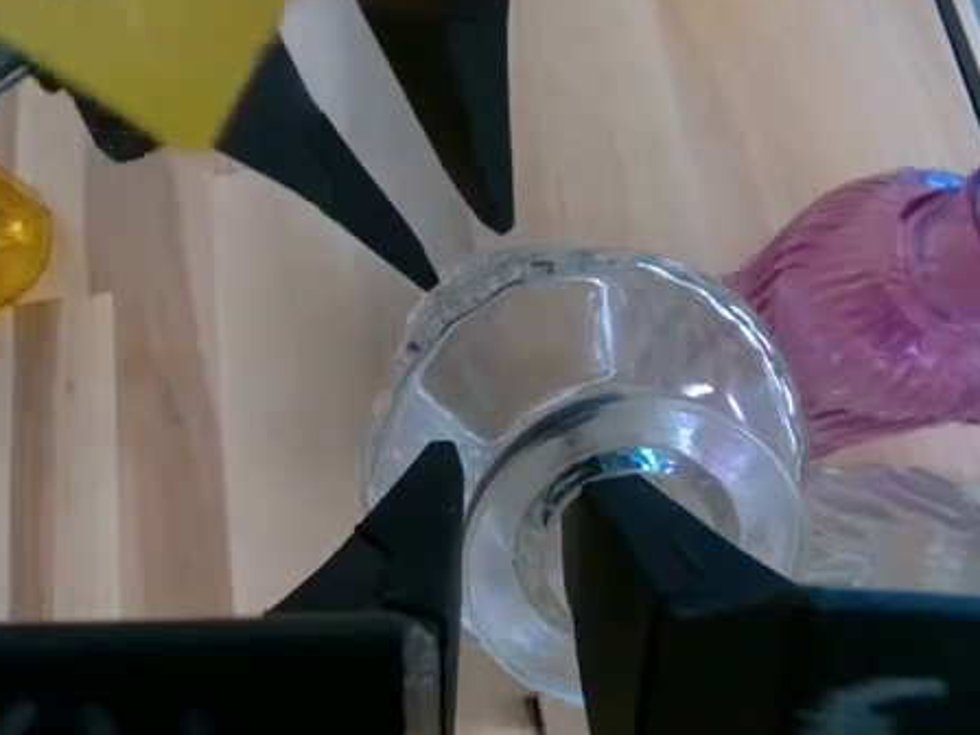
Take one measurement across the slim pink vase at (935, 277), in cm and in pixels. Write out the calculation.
True size ≈ 5.6 cm
Opposite edges: (913, 169), (965, 420)
Size in the image = √((965 - 913)² + (420 - 169)²) = 256 px
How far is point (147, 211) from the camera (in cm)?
31.2
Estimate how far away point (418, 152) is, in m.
0.32
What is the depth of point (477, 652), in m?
0.27
